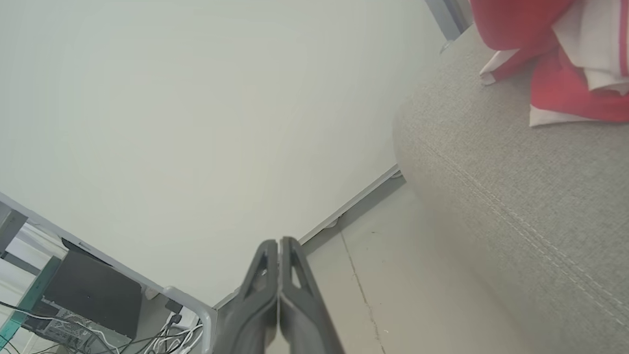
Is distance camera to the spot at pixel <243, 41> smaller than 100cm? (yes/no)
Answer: Yes.
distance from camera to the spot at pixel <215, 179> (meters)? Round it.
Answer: 0.73m.
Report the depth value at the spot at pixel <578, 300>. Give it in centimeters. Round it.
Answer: 19cm.
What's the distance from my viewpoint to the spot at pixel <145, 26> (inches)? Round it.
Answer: 22in.
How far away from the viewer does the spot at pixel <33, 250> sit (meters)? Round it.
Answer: 2.16m.
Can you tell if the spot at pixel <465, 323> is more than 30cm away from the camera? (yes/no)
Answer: Yes.
